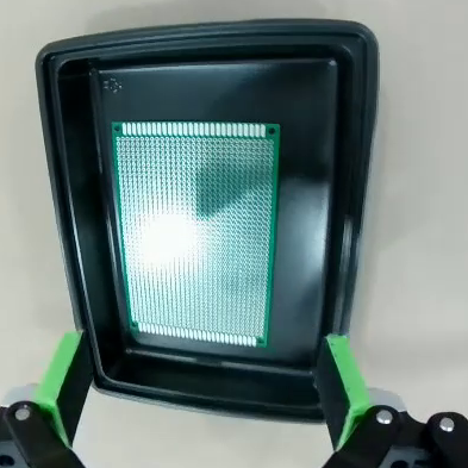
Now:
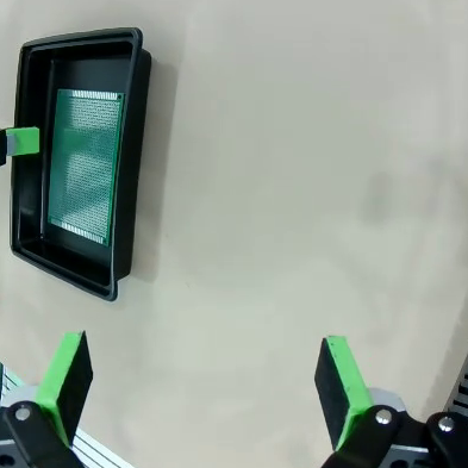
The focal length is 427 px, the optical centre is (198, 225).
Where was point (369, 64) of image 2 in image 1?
out of view
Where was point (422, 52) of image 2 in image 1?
out of view
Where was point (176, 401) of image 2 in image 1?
hidden
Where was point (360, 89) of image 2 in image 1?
out of view
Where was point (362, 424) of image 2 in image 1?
on the gripper
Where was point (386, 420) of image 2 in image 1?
on the gripper
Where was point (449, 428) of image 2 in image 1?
on the gripper
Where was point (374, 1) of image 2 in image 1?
out of view
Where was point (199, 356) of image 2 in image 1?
hidden
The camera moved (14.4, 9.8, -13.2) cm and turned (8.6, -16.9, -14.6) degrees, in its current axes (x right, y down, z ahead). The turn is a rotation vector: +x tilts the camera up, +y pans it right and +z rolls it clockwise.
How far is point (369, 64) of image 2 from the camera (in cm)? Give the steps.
In image 1: out of view, so can't triangulate
Depth by eye ≈ 20.8 cm
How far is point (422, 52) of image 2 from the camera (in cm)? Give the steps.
In image 1: out of view, so can't triangulate
Depth by eye ≈ 19.1 cm
